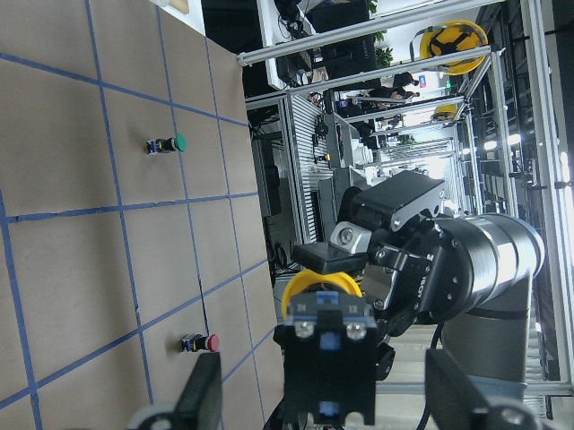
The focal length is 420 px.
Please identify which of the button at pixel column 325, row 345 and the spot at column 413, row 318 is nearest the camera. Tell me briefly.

the button at pixel column 325, row 345

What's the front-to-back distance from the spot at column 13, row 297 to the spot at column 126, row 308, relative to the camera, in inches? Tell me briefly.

Around 8.3 in, I think.

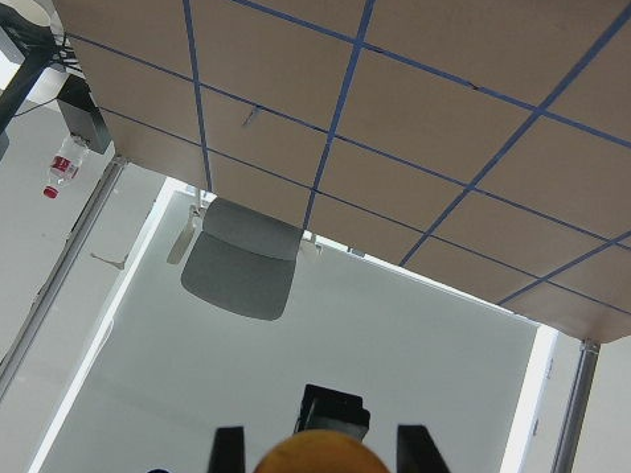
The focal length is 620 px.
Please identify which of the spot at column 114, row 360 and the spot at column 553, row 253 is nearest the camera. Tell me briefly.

the spot at column 553, row 253

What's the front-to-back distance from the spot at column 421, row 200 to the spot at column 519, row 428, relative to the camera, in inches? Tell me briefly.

Around 48.4 in, I think.

